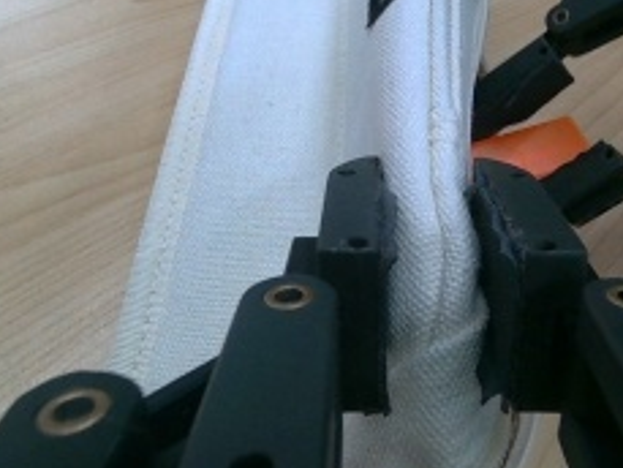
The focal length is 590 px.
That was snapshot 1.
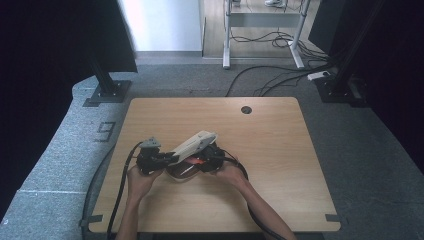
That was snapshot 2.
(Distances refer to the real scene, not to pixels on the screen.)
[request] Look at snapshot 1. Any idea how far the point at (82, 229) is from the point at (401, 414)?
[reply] 13.1 cm
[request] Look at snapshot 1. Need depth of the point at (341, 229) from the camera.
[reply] 8.7 cm
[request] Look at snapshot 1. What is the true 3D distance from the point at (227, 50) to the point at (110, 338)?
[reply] 11.4 cm
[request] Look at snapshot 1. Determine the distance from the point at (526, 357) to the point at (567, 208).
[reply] 9.6 cm
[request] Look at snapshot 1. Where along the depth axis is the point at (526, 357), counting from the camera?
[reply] 8.3 cm
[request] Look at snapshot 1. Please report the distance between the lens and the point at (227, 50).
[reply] 22.7 cm
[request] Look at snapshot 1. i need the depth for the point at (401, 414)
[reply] 10.0 cm
